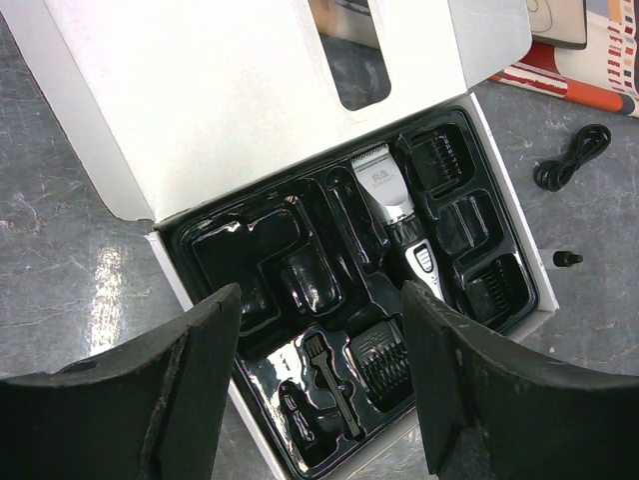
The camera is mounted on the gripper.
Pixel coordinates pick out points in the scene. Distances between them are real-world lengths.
the spot at (371,392) to the spot at (541,241) dist ... 27 centimeters.
depth of the tray located at (229,250) ... 29 centimeters.
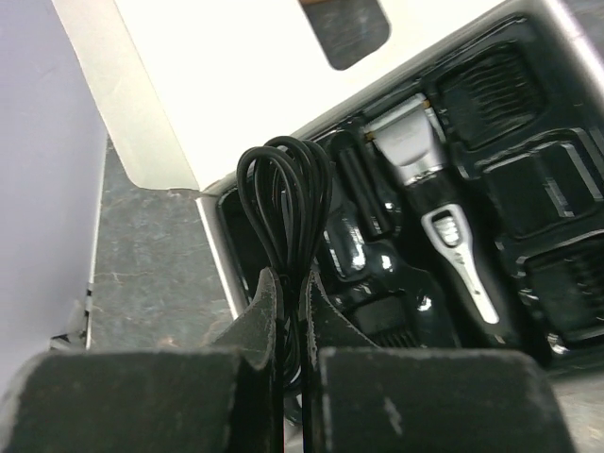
the spot at (41,42) to the spot at (125,294) dist ... 34 centimeters.
depth of the spot at (41,42) ... 46 centimeters.
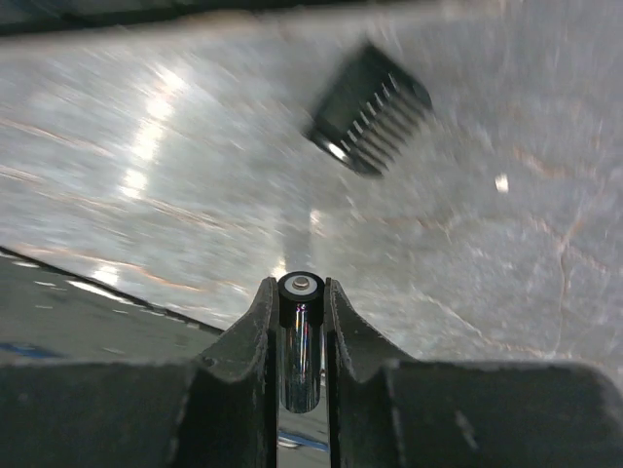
the small cylinder located at (300,356) to the spot at (138,128) dist ... 13 centimeters.
depth of the small cylinder located at (300,356) ... 13 centimeters.
